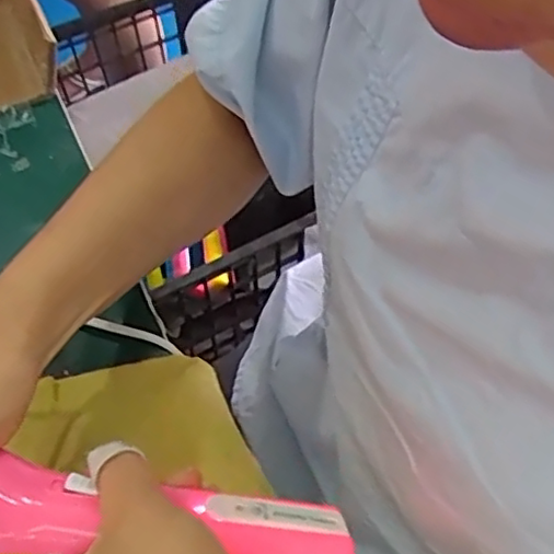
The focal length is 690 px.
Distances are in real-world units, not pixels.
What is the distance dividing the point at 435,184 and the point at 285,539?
14.6 cm

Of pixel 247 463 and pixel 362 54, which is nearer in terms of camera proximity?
pixel 362 54

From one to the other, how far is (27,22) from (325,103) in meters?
0.286

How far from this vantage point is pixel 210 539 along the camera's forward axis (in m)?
0.232

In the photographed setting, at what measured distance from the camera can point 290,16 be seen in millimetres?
324

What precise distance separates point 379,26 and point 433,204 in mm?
82

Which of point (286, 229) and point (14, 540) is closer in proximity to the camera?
point (14, 540)

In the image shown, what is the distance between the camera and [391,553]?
36.4 centimetres

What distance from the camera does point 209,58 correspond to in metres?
0.347

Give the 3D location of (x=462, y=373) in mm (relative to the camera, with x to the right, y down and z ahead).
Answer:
(67, 35, 249)

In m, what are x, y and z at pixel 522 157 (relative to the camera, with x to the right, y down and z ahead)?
(0.071, -0.035, 0.197)

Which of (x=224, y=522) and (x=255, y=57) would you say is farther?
(x=255, y=57)

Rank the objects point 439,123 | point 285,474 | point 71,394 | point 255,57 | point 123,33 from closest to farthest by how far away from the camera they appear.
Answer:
point 439,123 < point 255,57 < point 71,394 < point 285,474 < point 123,33

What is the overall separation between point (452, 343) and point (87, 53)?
0.758 metres

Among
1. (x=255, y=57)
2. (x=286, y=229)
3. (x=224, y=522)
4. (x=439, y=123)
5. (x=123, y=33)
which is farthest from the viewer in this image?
(x=123, y=33)

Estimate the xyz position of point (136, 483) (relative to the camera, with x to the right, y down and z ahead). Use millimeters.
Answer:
(-51, 74, 252)

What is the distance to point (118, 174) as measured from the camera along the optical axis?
34.7 cm

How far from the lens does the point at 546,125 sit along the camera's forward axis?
0.614 ft

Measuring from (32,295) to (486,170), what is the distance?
0.631ft

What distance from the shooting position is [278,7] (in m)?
0.331

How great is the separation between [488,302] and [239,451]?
0.635ft

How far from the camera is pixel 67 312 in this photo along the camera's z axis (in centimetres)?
31.5

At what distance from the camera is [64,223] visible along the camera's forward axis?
13.00 inches
